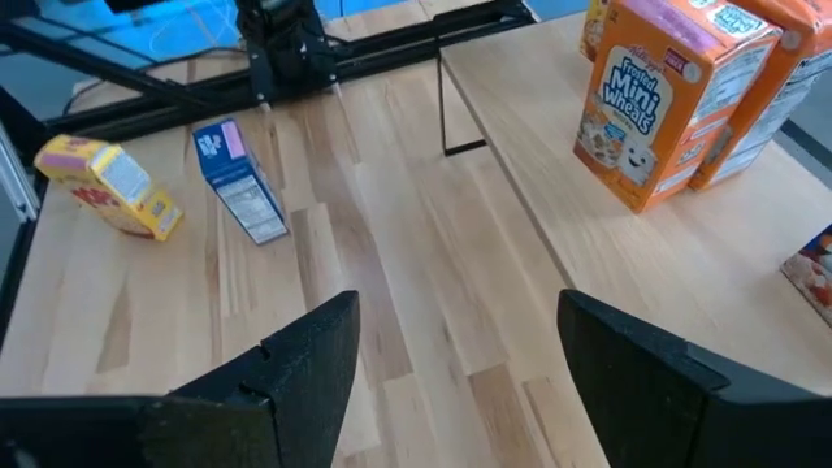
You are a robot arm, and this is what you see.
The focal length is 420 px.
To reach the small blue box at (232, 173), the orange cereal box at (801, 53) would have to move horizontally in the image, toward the left.
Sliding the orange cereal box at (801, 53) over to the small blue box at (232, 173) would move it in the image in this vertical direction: down.
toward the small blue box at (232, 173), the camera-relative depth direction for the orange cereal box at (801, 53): farther
